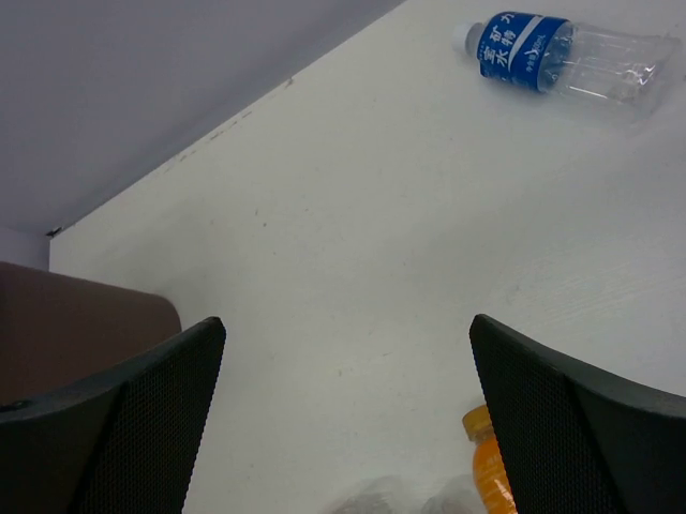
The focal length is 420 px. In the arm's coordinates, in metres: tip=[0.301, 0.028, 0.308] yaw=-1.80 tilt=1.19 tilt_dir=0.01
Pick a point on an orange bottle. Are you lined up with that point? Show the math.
Orange bottle: at (491, 482)
Where the gripper would land, going straight down: (513, 349)
Offset right in the image ≈ -0.017 m
Offset up in the image ≈ -0.108 m
Image right, in the arm's axes = (cos(yaw), sin(yaw)) = (cos(-1.80), sin(-1.80)) = (-0.227, -0.974)
Image up, in the arm's axes = (-sin(yaw), cos(yaw)) = (0.974, -0.227)
Move = offset right * image right + offset up * image up = -0.017 * (-0.227, -0.974) + (-0.108) * (0.974, -0.227) = (-0.101, 0.041) m
Goal = tip + move = (0.301, 0.028) + (-0.101, 0.041) = (0.200, 0.069) m
Distance to move = sqrt((-0.101)^2 + 0.041^2) = 0.109 m
Lined up (within 0.02 m)? 0.109 >= 0.02, so no
